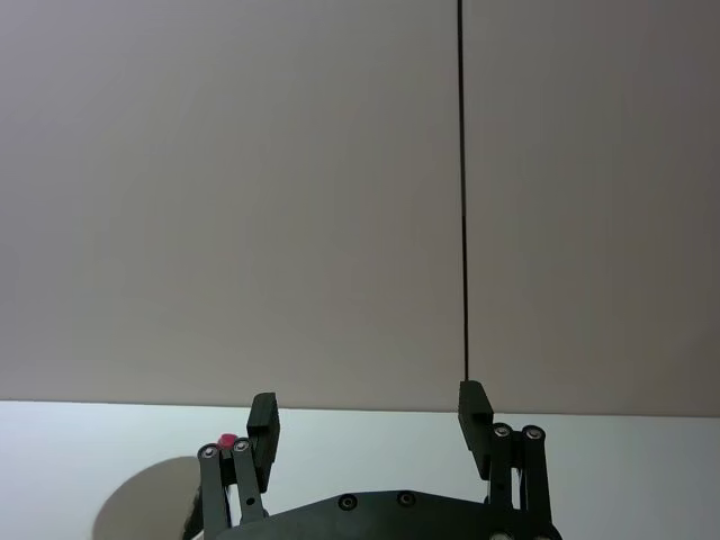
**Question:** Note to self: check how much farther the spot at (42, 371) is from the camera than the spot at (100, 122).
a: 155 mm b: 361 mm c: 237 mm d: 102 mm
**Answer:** a

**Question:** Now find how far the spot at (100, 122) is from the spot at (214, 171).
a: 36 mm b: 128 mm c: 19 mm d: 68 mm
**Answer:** b

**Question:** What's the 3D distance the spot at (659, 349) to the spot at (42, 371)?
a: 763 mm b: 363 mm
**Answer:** a

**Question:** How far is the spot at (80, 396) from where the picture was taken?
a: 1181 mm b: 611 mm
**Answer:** b

